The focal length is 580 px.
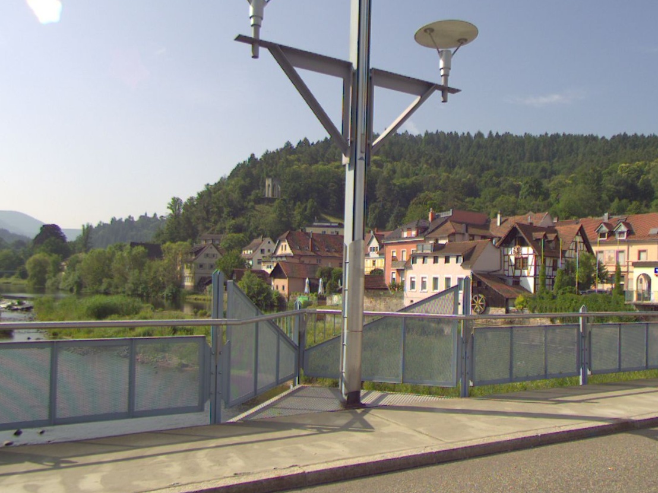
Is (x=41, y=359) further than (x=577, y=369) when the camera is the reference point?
No

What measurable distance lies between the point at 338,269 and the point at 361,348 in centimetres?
141

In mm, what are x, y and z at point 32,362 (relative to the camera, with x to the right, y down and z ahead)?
(-2555, 963, 5078)

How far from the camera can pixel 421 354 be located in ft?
24.3

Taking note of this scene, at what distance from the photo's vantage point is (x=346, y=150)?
21.9 ft

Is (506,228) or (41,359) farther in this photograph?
(506,228)

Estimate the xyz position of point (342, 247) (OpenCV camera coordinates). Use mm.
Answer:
(170, 9, 6745)

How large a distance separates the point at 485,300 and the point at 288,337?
6829 centimetres

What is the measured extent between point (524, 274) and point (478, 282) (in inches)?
261

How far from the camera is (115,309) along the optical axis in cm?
6566

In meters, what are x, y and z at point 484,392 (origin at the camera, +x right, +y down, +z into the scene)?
(7.31, 6.60, 27.00)

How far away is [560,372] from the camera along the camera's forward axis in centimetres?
820

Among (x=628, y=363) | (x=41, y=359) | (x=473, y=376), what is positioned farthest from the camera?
(x=628, y=363)

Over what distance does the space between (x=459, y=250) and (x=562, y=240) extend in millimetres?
14588

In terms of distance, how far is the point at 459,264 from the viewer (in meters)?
76.6

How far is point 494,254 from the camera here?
7815 cm

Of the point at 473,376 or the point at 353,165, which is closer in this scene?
the point at 353,165

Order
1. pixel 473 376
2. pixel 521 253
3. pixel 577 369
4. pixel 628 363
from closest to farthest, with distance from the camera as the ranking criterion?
pixel 473 376 < pixel 577 369 < pixel 628 363 < pixel 521 253

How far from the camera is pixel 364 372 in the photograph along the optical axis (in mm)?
7575

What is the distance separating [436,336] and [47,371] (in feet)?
14.5

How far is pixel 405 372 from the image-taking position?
24.3 ft

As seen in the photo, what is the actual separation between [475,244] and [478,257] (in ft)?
5.88

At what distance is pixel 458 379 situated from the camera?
7.27 m
